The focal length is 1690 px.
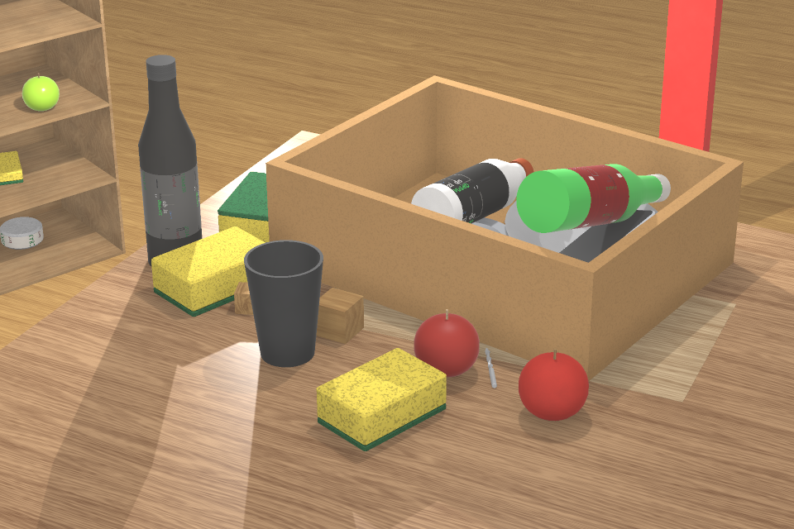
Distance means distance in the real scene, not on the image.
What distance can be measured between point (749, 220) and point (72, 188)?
1.389m

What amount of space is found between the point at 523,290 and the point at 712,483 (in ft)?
0.886

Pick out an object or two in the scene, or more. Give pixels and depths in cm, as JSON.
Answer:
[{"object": "block", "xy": [340, 315], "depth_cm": 166.7}, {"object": "sponge", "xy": [381, 398], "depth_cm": 152.2}]

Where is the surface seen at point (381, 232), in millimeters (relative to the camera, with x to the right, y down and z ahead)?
(-15, -32, 1707)

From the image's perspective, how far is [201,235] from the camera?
182.2cm

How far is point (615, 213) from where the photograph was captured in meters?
1.688

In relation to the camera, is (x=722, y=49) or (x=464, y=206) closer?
(x=464, y=206)

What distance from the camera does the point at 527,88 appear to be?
4157 mm

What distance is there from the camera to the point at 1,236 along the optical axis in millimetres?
3424

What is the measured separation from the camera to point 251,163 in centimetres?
378.7

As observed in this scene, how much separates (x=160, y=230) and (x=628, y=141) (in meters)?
0.511

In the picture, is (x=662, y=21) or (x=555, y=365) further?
(x=662, y=21)

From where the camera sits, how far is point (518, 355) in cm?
165.7

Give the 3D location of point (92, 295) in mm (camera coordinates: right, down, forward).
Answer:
(-319, 32, 1769)

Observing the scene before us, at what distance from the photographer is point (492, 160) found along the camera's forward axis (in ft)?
5.955

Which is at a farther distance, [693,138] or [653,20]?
[653,20]

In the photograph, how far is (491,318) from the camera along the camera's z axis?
1660 mm

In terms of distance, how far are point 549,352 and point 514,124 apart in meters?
0.430
